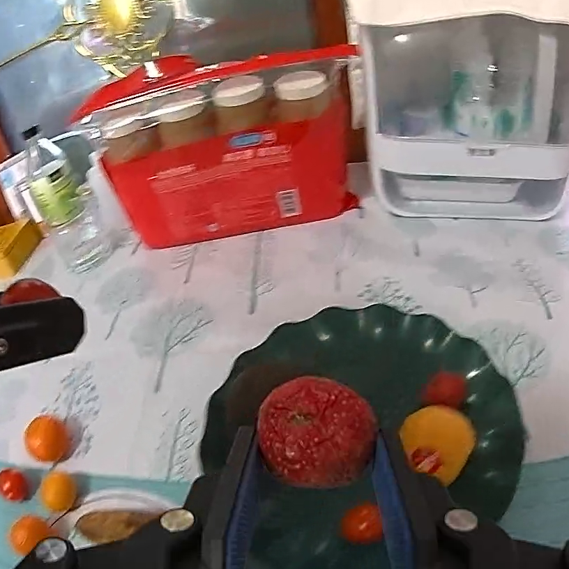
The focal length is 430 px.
[request] In a list sorted by decreasing x-coordinate, would an object exactly at the image centre come before or after the dark green scalloped plate at (378,349)?
[reply] after
[request] In a per-half count of items, which half's total, left or right, does the dark green scalloped plate at (378,349) add to?
[reply] right
